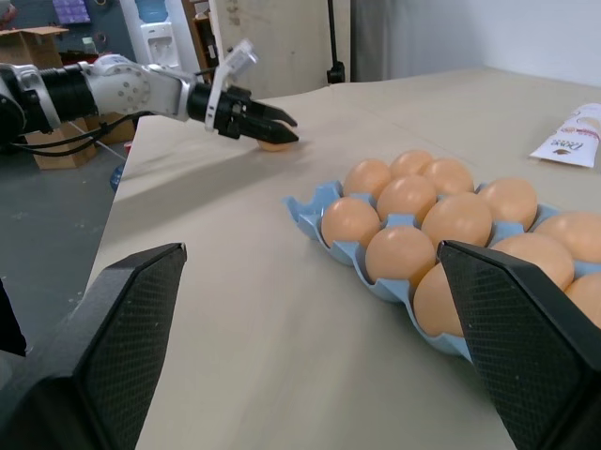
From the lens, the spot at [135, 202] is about 0.40 m away.
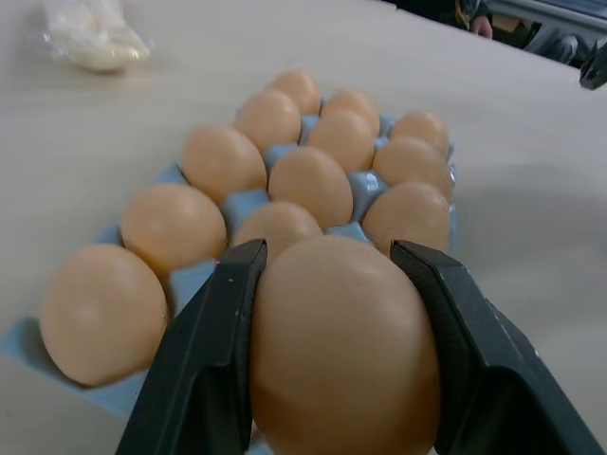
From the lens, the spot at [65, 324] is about 0.12 m away.
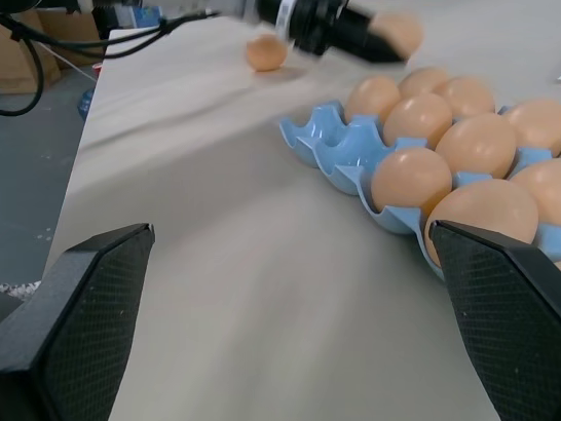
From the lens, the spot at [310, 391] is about 0.17 m away.
